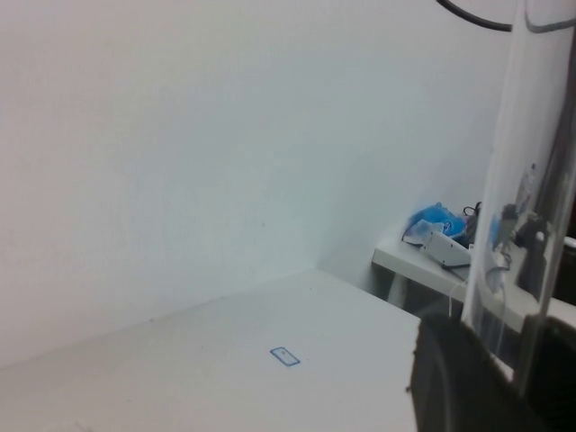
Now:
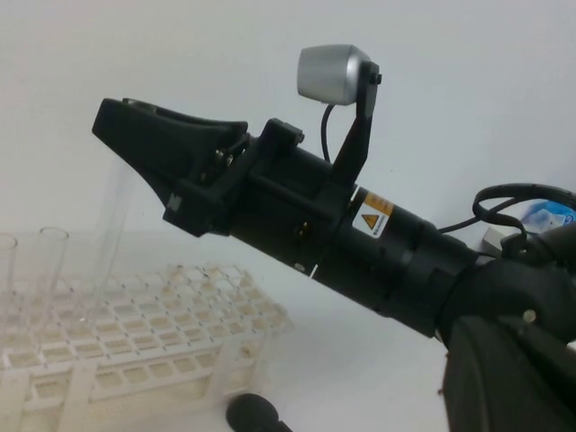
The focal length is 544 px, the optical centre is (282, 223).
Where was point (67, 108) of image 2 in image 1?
out of view
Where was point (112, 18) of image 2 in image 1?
out of view
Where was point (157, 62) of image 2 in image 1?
out of view
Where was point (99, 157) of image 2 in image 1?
out of view
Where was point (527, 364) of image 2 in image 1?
on the gripper
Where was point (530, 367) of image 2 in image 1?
on the gripper
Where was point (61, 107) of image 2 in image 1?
out of view
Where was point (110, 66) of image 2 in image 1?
out of view
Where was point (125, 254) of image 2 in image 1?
out of view
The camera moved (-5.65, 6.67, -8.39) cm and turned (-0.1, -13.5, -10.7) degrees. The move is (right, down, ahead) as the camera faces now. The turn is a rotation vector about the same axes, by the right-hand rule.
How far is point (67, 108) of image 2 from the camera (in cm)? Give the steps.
Match in image 1: out of view, so can't triangulate
Depth ≈ 47.0 cm
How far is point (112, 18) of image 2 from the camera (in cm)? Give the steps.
Match in image 1: out of view, so can't triangulate
Depth ≈ 45.4 cm
